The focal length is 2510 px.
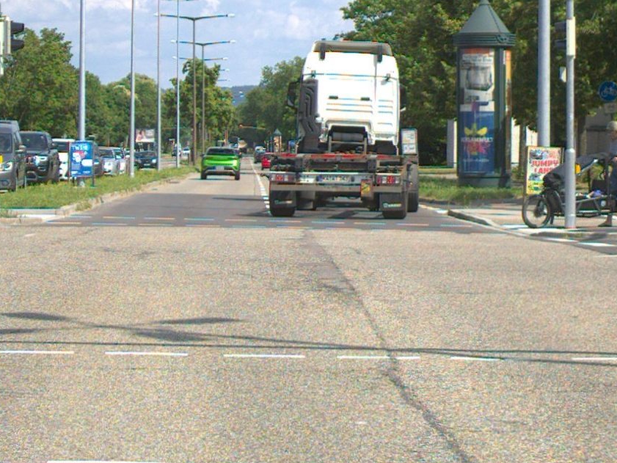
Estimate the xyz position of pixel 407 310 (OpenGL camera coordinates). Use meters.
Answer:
(0.73, -0.58, -18.68)

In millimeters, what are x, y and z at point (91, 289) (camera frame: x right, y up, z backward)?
(-1744, -464, -20145)

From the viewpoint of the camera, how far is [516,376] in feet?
47.6

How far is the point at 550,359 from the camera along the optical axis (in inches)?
604

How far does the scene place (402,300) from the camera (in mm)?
19464

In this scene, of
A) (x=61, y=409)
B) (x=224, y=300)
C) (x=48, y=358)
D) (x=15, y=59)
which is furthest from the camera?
(x=15, y=59)

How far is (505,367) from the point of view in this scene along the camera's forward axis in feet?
48.9

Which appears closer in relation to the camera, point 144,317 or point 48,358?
point 48,358

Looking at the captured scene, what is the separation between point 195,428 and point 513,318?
6.59 metres

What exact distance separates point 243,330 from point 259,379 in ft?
9.68

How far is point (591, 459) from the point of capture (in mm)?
11138

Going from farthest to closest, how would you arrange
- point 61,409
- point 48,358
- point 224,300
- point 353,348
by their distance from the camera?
1. point 224,300
2. point 353,348
3. point 48,358
4. point 61,409

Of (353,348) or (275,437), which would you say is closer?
(275,437)

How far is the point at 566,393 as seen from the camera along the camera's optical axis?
13.7 meters

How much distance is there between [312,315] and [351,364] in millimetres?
3312

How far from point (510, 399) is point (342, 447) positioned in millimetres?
2139

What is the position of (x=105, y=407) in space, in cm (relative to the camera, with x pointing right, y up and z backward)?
(-101, -87, -1254)

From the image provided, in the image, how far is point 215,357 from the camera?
15.0 metres

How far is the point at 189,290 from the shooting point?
20.3 meters

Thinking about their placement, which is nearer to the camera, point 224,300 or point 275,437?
point 275,437

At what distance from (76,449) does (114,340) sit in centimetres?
493

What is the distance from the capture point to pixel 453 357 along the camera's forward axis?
50.1 feet

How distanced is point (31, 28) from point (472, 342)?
24471 millimetres
